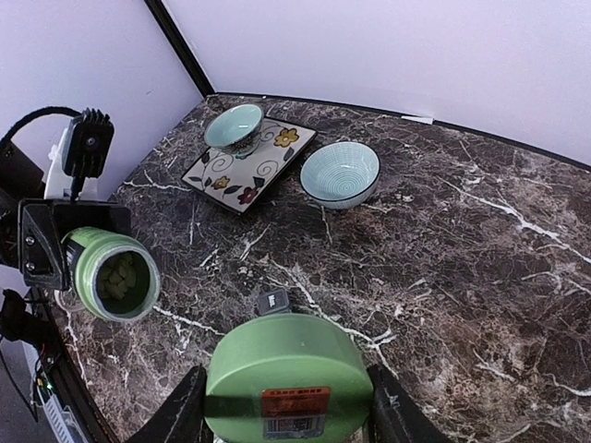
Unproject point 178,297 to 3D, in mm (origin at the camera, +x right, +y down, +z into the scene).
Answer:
(-167, 117, 461)

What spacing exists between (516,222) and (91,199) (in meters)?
0.49

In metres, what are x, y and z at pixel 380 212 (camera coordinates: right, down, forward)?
(0.131, -0.013, 0.427)

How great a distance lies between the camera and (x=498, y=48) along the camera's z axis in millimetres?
332

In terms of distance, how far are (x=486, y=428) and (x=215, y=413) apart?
1.026ft

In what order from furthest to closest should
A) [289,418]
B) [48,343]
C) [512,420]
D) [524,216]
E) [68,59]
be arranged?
[68,59] → [48,343] → [524,216] → [512,420] → [289,418]

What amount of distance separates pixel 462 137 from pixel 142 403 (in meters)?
0.64

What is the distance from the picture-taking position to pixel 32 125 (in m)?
0.54

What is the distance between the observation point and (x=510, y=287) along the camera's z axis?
30.2cm

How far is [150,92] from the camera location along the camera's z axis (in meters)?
0.76

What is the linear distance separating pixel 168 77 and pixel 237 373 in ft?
2.95

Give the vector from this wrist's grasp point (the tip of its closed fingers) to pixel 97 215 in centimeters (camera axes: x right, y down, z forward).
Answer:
(-16.1, -5.8, 14.3)

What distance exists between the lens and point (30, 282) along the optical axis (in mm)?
189

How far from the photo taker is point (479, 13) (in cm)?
31.0

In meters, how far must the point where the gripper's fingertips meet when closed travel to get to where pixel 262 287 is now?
0.33

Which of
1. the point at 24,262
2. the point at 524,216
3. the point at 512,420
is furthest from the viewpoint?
the point at 524,216

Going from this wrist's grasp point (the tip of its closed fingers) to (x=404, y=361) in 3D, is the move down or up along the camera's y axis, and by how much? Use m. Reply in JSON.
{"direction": "down", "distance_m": 0.099}

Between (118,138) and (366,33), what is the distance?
0.65 m

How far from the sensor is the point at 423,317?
0.33 m

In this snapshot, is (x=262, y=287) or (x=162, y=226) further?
(x=162, y=226)

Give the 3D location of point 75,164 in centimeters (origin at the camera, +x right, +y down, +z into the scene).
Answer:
(-16.6, -4.5, 20.8)

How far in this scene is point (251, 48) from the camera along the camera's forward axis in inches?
25.39

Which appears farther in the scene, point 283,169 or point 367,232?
point 283,169

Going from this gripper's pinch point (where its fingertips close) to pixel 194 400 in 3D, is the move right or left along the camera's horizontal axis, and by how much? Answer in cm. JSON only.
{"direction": "left", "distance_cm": 2.5}

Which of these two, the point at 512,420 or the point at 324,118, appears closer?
the point at 512,420

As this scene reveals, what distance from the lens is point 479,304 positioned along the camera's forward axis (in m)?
0.31

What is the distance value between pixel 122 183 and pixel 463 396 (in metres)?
0.86
